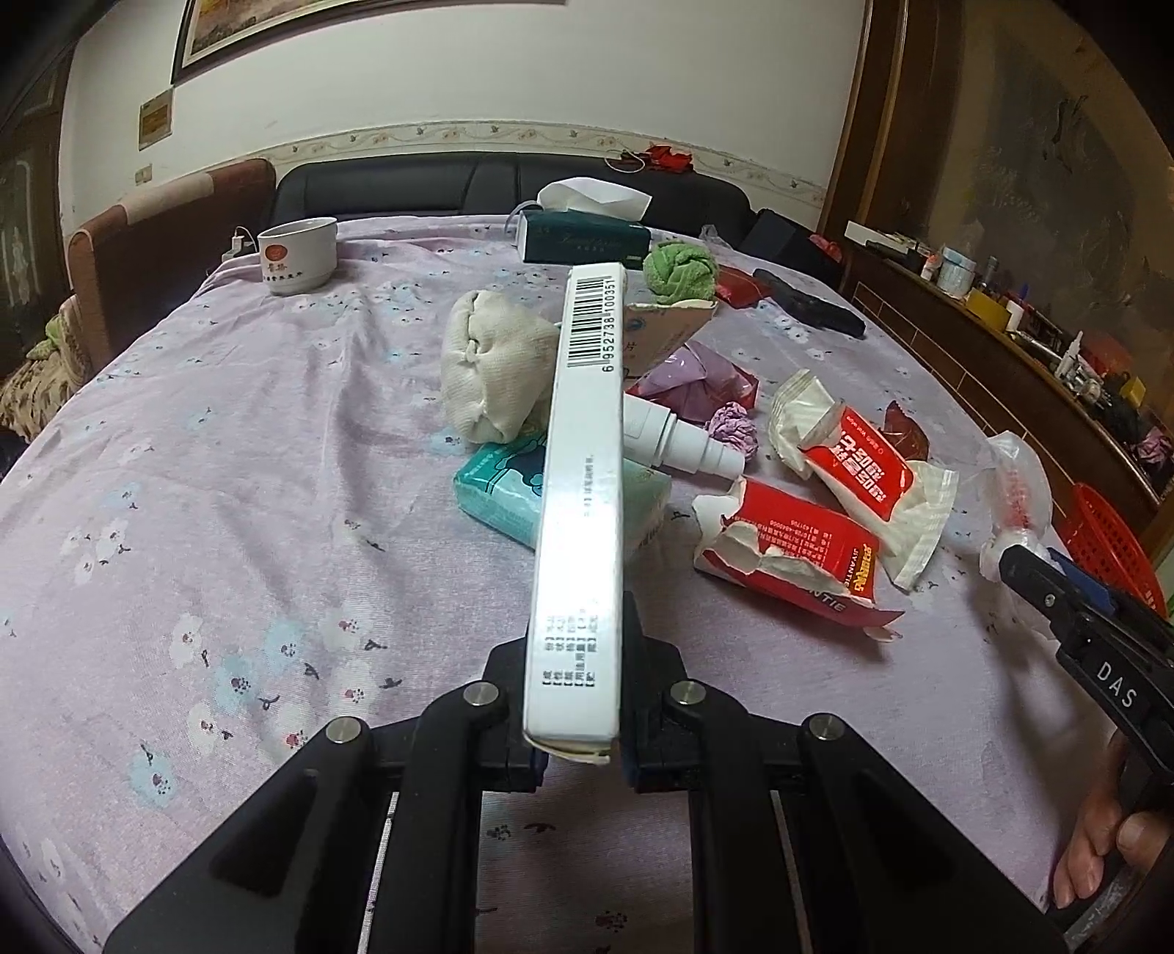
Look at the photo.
Q: Relative to the white mug, is the camera's pointing error a rightward one?
A: yes
Q: If the white mug slid into the teal tissue pack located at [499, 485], which way would the teal tissue pack get knocked from the camera's view, left or right?
A: right
Q: A robot ignoring depth compares the image sizes of the teal tissue pack and the white mug. Would it overestimate or underestimate the true size of the teal tissue pack relative to the white mug?
A: overestimate
Q: With depth measured from the camera, does `depth(the teal tissue pack) > depth(the white mug)` hold?
A: no
